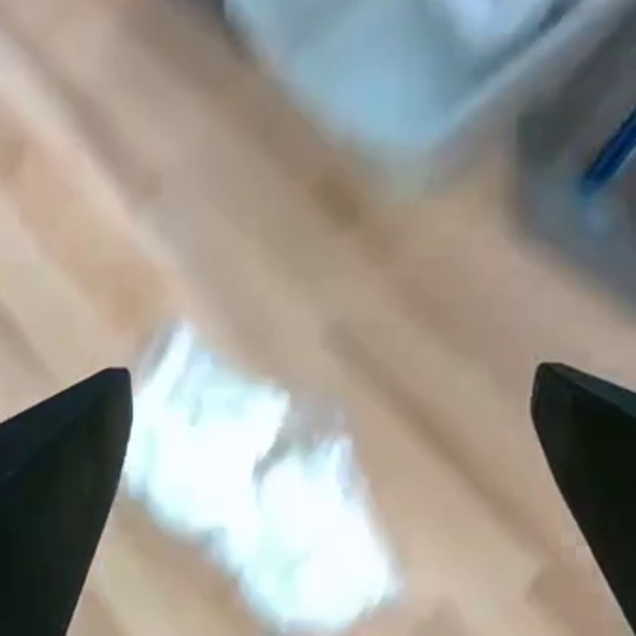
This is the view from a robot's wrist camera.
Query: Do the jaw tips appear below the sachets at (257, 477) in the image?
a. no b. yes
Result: a
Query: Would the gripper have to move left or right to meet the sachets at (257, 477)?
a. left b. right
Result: a
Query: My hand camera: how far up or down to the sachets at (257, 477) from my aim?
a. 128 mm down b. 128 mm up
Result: a
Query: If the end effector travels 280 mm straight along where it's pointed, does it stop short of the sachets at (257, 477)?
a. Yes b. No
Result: b
